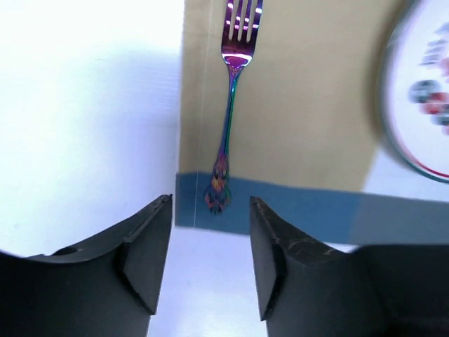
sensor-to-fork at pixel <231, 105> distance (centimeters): 24.3
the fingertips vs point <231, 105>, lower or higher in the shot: lower
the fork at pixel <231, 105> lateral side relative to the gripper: right
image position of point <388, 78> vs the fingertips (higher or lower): higher
